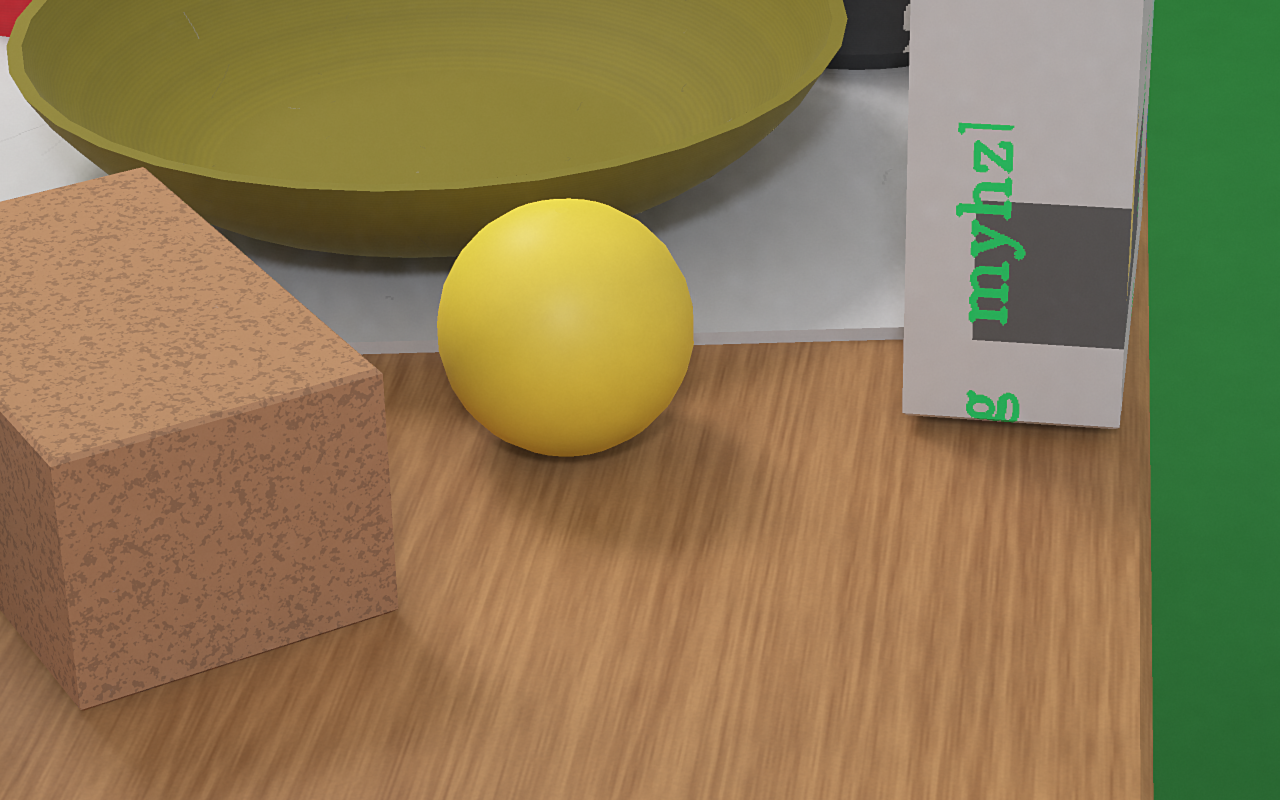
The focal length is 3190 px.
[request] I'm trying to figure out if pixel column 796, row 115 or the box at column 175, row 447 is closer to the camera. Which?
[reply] box at column 175, row 447
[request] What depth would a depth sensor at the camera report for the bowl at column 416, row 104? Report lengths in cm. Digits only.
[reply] 68.0
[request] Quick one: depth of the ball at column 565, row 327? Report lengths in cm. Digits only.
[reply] 52.8
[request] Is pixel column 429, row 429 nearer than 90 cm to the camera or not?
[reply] Yes.
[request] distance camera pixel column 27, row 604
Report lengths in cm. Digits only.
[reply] 49.8
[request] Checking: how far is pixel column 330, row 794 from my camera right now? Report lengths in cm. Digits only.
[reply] 46.7
